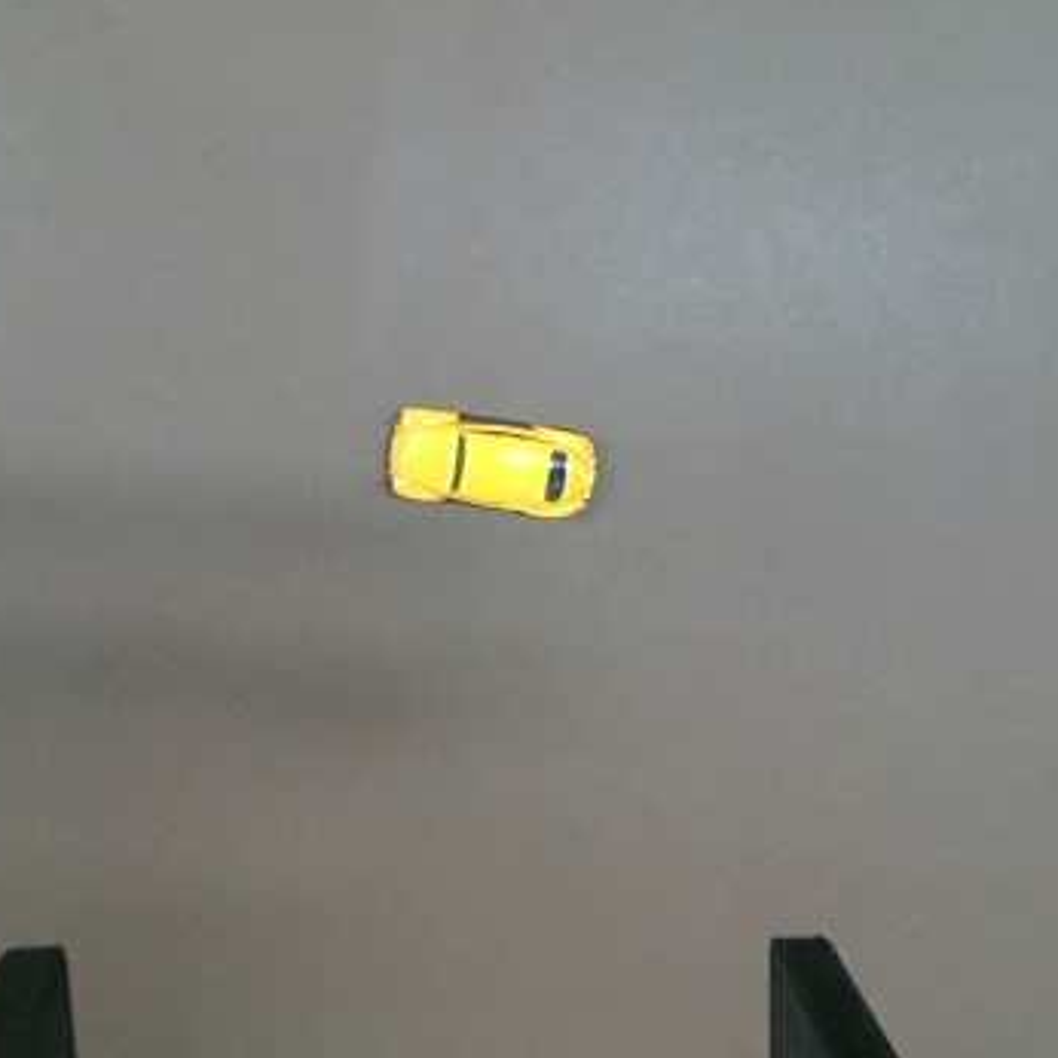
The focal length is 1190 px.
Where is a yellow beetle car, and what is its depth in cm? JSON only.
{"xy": [527, 469], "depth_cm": 58.6}
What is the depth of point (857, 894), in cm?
64.9
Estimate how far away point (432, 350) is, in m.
0.619
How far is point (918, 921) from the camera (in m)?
0.650
